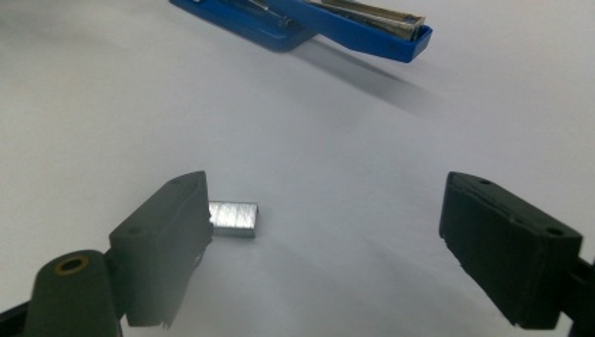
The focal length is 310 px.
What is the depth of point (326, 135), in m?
0.165
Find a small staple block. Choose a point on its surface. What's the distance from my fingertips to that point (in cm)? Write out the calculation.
Where the fingertips would meet: at (321, 186), depth ≈ 11.2 cm
Small staple block: at (235, 218), depth ≈ 12.9 cm
Ahead = object depth - fingertip depth = 12.9 - 11.2 = 1.7 cm
Right of the fingertips ≈ -3.5 cm
Down from the fingertips ≈ 1.5 cm
Distance = sqrt(ahead^2 + right^2 + down^2) = sqrt(1.7^2 + (-3.5)^2 + 1.5^2) = 4.2 cm
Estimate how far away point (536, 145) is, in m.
0.162
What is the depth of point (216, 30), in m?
0.228
